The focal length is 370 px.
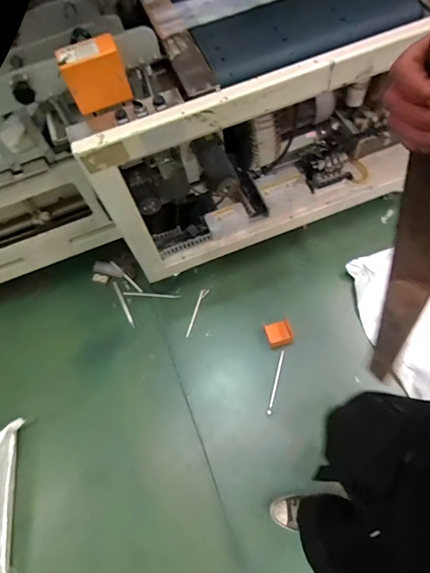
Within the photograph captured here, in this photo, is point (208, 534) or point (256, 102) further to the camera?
point (208, 534)

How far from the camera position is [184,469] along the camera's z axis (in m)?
1.344

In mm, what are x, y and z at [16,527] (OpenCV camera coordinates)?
(-694, 842, 1302)

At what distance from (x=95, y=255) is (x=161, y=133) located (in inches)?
36.60

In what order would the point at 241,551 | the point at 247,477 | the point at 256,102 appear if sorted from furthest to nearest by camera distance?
the point at 247,477 > the point at 241,551 > the point at 256,102

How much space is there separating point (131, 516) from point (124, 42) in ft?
4.667

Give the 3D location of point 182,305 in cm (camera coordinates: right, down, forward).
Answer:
(-14.0, 8.4, 161.3)

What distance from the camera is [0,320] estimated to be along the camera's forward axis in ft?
5.716

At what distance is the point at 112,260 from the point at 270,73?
42.90 inches

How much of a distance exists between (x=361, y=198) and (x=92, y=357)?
134.3cm

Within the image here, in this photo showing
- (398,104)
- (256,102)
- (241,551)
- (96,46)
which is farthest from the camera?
(241,551)

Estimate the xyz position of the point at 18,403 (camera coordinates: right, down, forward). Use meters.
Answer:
(-0.837, 0.497, 1.589)

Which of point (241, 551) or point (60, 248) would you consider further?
point (60, 248)

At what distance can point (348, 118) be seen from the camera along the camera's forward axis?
1572 mm

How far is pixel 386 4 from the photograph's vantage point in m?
1.042

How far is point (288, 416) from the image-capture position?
4.603ft

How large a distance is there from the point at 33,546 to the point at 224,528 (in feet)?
2.141

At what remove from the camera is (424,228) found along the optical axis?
425 mm

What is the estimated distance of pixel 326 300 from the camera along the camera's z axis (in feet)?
5.166

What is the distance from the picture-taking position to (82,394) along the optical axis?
1.547m

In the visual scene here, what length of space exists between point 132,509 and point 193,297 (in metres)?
0.820

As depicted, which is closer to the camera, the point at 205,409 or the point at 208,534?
the point at 208,534

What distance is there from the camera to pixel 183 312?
5.250ft
